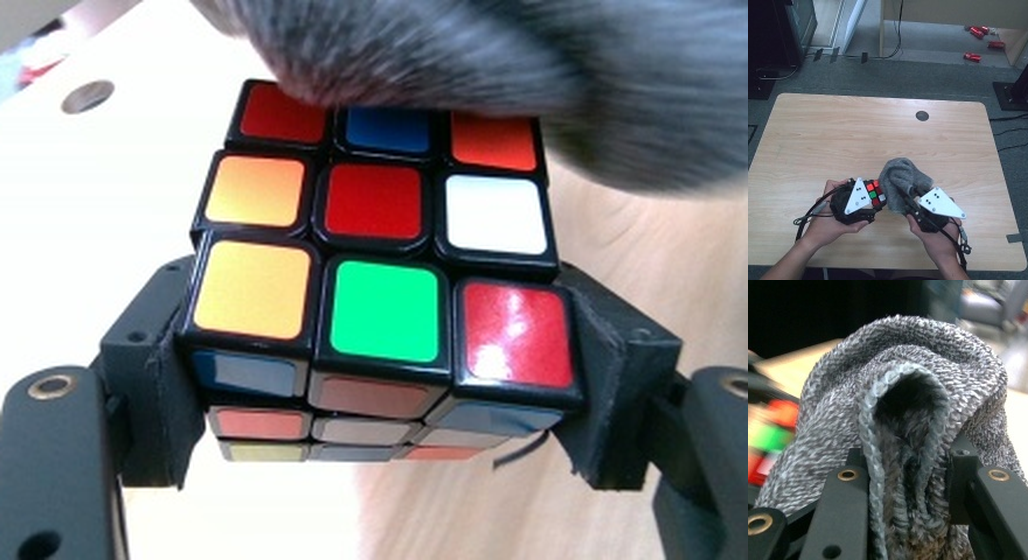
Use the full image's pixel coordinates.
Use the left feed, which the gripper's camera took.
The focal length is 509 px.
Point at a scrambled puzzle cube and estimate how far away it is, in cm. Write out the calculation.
Pixel: (377, 290)
Endpoints: (195, 271), (555, 271)
Apparent size = 555 − 195 = 360 px
Real size ≈ 5.7 cm
Distance = focal length × real size ÷ apparent size = 509 × 5.7 ÷ 360 = 8.1 cm
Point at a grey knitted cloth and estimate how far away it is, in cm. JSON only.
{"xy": [562, 70], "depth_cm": 9.8}
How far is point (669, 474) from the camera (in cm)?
6.7
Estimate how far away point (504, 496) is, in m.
0.17
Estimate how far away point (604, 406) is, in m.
0.07
